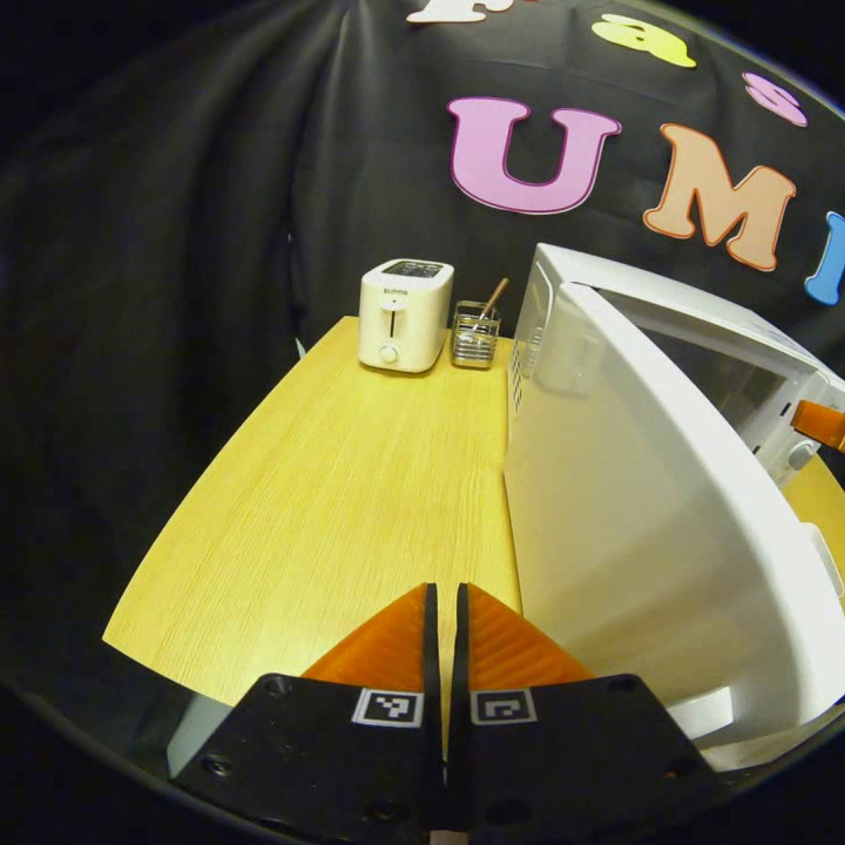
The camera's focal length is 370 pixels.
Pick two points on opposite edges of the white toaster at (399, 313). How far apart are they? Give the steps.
Actual size ≈ 13.1 cm
Edges: (359, 309), (446, 319)
Size in pixels = √((446 - 359)² + (319 - 309)²) = 88 px
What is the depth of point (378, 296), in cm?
49.3
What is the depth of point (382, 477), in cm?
39.7
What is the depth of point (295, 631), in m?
0.24
